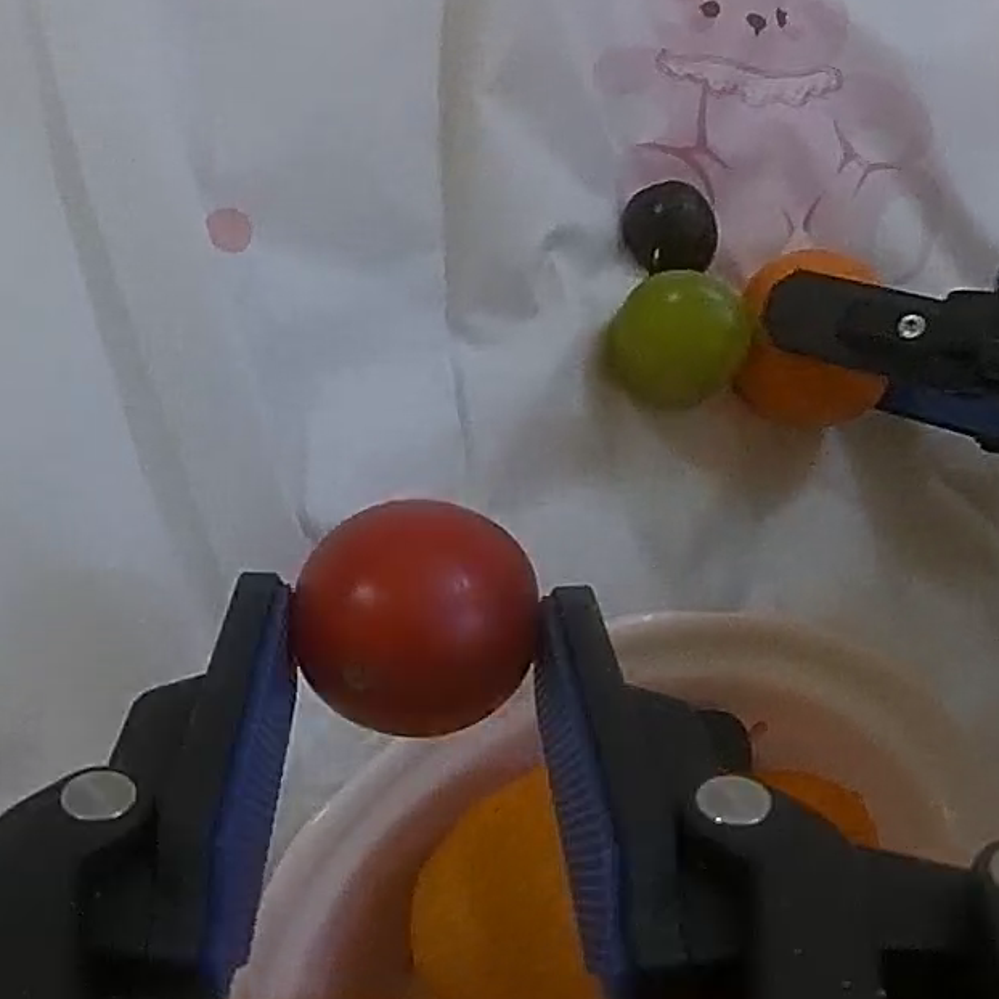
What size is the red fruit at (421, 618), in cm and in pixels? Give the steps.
Physical size ≈ 2.9 cm
Edges: (291, 618), (537, 618)
Size in the image = 537 - 291 = 246 px
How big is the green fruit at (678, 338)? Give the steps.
Physical size ≈ 3.2 cm
Edges: (637, 400), (718, 280)
Size in the image = sqrt((718 - 637)^2 + (400 - 280)^2) = 145 px
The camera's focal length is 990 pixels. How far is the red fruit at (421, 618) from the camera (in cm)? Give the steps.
Depth = focal length * physical size / size in the image = 990 * 2.9 / 246 = 11.7 cm
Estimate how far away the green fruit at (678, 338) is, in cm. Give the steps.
Depth = focal length * physical size / size in the image = 990 * 3.2 / 145 = 21.8 cm
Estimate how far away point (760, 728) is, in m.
0.203
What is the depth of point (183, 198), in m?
0.197
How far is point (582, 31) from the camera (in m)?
0.245
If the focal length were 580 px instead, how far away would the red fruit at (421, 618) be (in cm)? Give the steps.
Depth = focal length * physical size / size in the image = 580 * 2.9 / 246 = 6.8 cm
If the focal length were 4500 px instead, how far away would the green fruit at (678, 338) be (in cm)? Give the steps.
Depth = focal length * physical size / size in the image = 4500 * 3.2 / 145 = 99.3 cm
